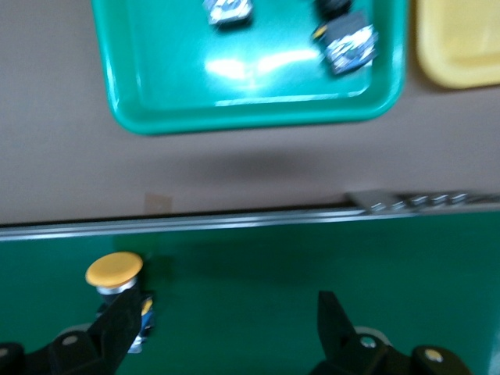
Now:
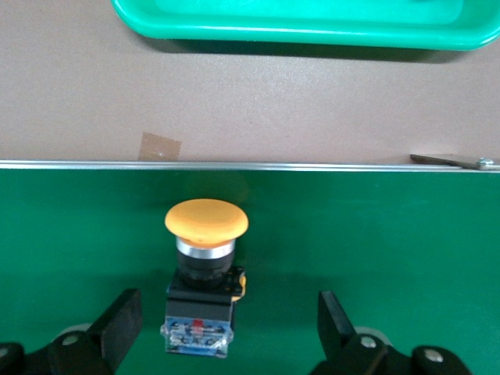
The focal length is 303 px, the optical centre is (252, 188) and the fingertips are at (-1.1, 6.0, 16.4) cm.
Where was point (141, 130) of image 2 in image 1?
[143, 191]
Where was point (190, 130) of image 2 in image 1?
[178, 188]
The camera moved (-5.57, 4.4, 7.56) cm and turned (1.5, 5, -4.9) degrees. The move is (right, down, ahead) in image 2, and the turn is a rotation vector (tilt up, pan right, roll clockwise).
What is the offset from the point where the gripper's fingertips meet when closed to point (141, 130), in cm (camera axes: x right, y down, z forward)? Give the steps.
Same point in image 1: (143, 191)
Lens distortion: small
Without the rotation = (143, 191) rotated by (-1.5, -5, 4.9) degrees = (112, 188)
Parallax in y = 188 - 130 = 58 px
Pixels from centre = 188 - 188 = 0 px
Depth = (focal length · move down - pixels from centre · move ahead) / parallax = (303 · 4.4 - 0 · 7.56) / 58 = (1333.2 - 0) / 58 = 1333.2 / 58 = 23.0 cm
Right of the camera = (x - centre x) · depth / focal length = (141 - 252) · 23.0 / 303 = -8.4 cm
Down from the camera = (y - centre y) · depth / focal length = (130 - 188) · 23.0 / 303 = -4.4 cm
Offset = (right, down, depth) - fingertips = (-8.4, -4.4, 23.0) - (-1.1, 6.0, 16.4) = (-7.3, -10.4, 6.6) cm
Would closing now pinch that exact spot? no
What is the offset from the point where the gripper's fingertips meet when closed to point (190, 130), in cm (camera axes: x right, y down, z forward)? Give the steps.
Same point in image 1: (178, 188)
Lens distortion: small
Without the rotation = (178, 188) rotated by (-1.5, -5, 4.9) degrees = (149, 188)
Parallax in y = 188 - 130 = 58 px
Pixels from centre = 188 - 188 = 0 px
Depth = (focal length · move down - pixels from centre · move ahead) / parallax = (303 · 4.4 - 0 · 7.56) / 58 = (1333.2 - 0) / 58 = 1333.2 / 58 = 23.0 cm
Right of the camera = (x - centre x) · depth / focal length = (190 - 252) · 23.0 / 303 = -4.7 cm
Down from the camera = (y - centre y) · depth / focal length = (130 - 188) · 23.0 / 303 = -4.4 cm
Offset = (right, down, depth) - fingertips = (-4.7, -4.4, 23.0) - (-1.1, 6.0, 16.4) = (-3.6, -10.4, 6.6) cm
Would closing now pinch that exact spot? no
